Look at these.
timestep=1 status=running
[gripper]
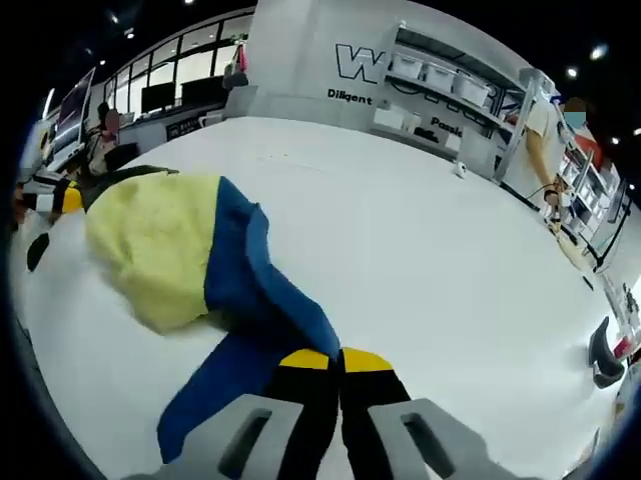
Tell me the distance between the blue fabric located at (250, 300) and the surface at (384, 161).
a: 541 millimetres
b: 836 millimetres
a: 541 millimetres
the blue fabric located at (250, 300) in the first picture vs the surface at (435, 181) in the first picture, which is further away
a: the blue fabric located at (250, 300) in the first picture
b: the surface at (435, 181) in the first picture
b: the surface at (435, 181) in the first picture
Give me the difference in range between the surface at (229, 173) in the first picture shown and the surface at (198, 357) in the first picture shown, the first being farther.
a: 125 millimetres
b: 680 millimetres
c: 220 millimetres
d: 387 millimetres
c: 220 millimetres
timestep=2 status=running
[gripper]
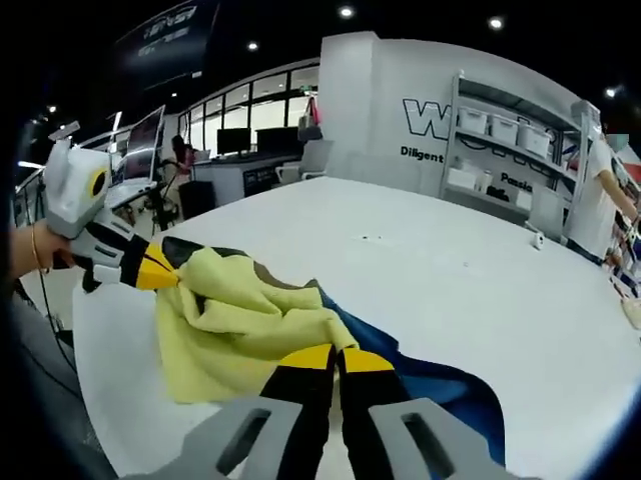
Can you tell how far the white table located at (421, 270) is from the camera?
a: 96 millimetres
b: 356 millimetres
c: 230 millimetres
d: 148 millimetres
b: 356 millimetres
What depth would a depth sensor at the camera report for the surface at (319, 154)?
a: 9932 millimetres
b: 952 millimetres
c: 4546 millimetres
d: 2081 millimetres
d: 2081 millimetres
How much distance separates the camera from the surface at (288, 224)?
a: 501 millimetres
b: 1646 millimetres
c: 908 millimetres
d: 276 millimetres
a: 501 millimetres
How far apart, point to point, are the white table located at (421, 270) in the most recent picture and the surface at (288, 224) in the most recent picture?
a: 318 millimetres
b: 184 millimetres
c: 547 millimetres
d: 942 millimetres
a: 318 millimetres
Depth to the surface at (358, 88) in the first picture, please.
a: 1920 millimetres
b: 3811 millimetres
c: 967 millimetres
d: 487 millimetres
a: 1920 millimetres
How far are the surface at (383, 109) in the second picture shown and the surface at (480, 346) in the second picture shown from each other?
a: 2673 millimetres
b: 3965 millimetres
a: 2673 millimetres
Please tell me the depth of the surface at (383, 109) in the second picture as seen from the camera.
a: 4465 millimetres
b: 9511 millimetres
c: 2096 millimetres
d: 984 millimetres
c: 2096 millimetres
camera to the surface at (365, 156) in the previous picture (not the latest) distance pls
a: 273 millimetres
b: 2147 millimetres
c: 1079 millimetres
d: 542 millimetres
d: 542 millimetres
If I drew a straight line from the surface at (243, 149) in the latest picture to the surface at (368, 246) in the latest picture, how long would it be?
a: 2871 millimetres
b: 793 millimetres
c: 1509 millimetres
a: 2871 millimetres
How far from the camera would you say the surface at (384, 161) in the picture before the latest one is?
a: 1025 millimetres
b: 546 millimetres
b: 546 millimetres
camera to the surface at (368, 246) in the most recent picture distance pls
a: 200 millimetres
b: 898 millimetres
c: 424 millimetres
c: 424 millimetres
